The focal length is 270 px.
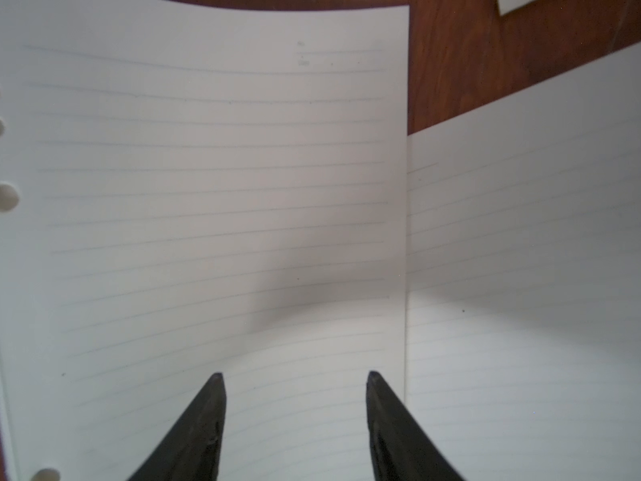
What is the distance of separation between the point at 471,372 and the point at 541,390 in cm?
2.7

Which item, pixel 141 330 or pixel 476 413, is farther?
pixel 476 413

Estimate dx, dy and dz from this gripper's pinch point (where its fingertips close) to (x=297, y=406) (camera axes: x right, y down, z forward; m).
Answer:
(-0.006, 0.035, 0.052)

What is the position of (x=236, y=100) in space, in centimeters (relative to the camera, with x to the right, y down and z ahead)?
(-3.6, -5.6, 11.2)

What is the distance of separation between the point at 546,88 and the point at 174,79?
14.1 centimetres

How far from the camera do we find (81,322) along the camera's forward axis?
92mm

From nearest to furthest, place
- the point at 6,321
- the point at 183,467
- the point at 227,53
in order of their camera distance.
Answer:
the point at 183,467 → the point at 6,321 → the point at 227,53

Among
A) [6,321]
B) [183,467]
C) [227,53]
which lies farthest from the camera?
[227,53]

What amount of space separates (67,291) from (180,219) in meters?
0.044

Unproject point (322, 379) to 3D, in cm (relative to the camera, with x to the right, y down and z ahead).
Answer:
(0.1, 6.8, 14.2)

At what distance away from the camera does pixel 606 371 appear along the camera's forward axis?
0.388 ft

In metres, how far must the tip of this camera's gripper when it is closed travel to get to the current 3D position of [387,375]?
0.058

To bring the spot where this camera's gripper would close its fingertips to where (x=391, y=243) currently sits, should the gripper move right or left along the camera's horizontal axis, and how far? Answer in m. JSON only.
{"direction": "right", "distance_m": 0.038}

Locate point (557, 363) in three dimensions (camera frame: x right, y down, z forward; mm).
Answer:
(99, 48, 121)

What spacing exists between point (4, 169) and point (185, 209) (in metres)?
0.054

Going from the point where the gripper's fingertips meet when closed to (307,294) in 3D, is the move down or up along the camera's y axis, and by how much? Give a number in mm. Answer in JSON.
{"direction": "up", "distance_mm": 25}

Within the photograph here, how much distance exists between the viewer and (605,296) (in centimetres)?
11.4

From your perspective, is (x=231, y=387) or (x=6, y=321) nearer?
(x=6, y=321)

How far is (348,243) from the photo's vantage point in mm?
126

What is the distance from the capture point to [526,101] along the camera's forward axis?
0.107 metres

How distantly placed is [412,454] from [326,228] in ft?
0.269

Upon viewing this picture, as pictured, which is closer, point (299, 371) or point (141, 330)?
point (141, 330)

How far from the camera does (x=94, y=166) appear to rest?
0.090 meters

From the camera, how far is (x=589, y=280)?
0.114 meters

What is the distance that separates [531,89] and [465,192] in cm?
4.0

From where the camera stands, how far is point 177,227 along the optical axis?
107 millimetres

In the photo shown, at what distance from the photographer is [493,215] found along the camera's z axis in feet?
0.379
